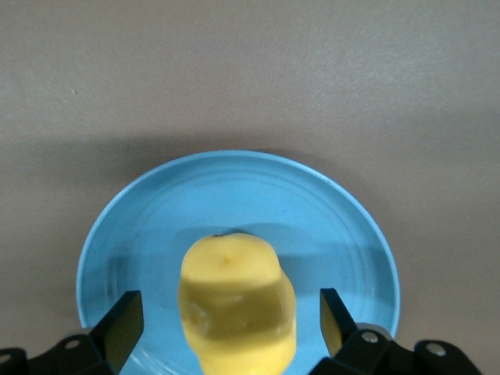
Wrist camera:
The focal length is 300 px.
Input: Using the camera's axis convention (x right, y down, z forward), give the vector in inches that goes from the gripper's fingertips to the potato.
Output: (0.1, -0.3, -0.9)
